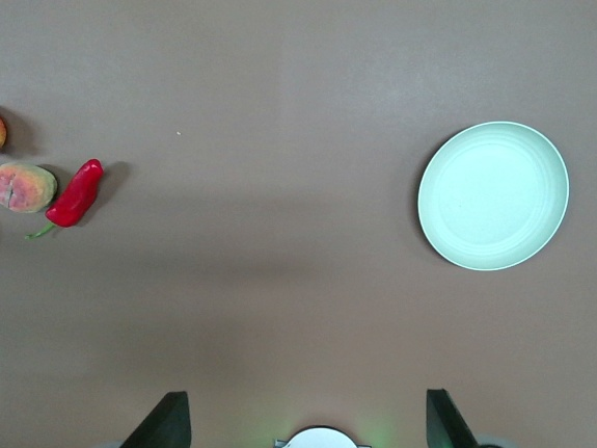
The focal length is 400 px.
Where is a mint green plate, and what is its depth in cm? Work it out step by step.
Location: (494, 187)
Endpoints: (437, 251), (548, 141)
Size in pixels = √((548 − 437)² + (251 − 141)²) = 156 px
Actual size ≈ 22.5 cm
Depth = focal length × actual size / size in pixels = 400 × 22.5 / 156 = 57.7 cm
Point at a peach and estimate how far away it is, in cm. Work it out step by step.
Location: (28, 186)
Endpoints: (28, 164), (28, 212)
Size in pixels = 212 − 164 = 48 px
Actual size ≈ 7.1 cm
Depth = focal length × actual size / size in pixels = 400 × 7.1 / 48 = 59.2 cm
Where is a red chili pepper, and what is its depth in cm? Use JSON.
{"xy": [70, 207], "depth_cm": 60.9}
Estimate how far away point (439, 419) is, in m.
0.128
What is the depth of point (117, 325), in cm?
70.1
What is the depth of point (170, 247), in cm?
65.8
